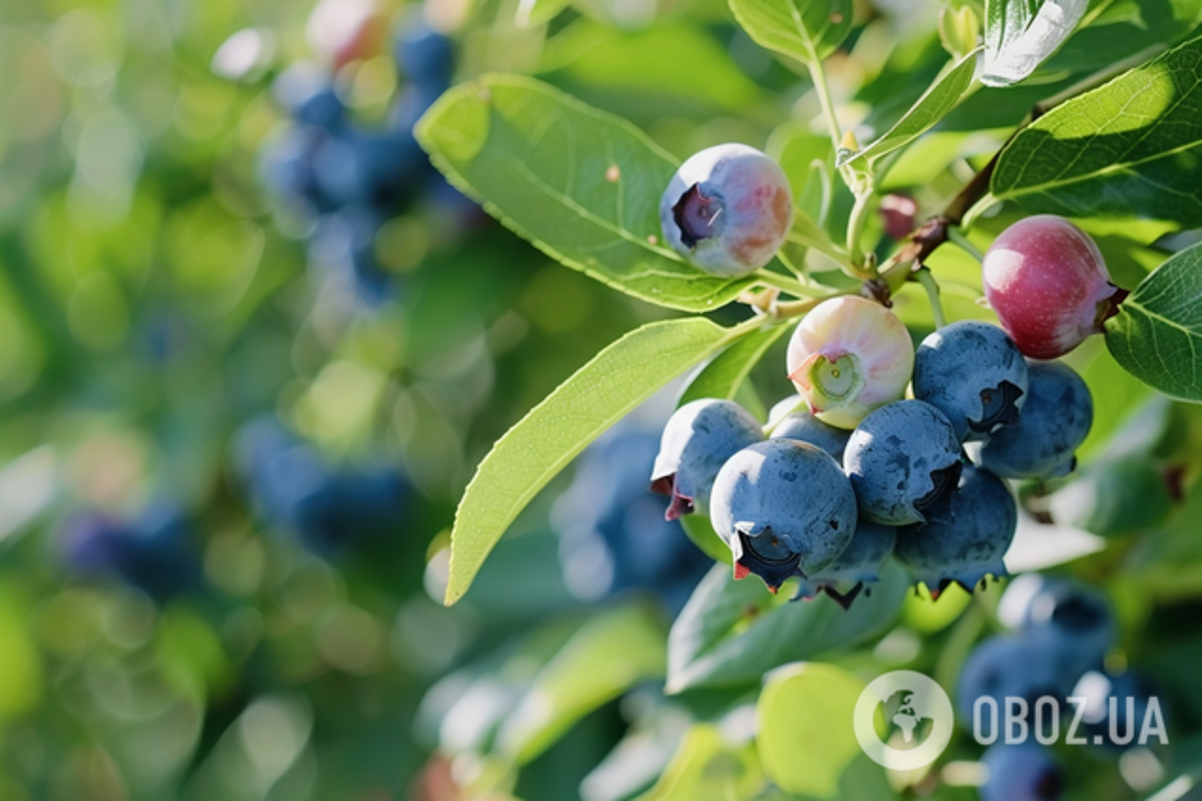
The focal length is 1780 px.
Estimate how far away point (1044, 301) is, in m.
0.179
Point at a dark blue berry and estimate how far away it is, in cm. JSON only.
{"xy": [783, 511], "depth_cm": 17.1}
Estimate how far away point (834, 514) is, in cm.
17.4
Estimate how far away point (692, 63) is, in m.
0.299
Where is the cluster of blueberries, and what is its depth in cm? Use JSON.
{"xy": [877, 454], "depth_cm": 17.4}
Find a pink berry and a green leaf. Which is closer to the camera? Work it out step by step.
Pink berry: pixel (1049, 286), depth ≈ 17.9 cm
Green leaf: pixel (567, 186), depth ≈ 21.2 cm
Comparison: 17.9 < 21.2
Closer to the camera: pink berry
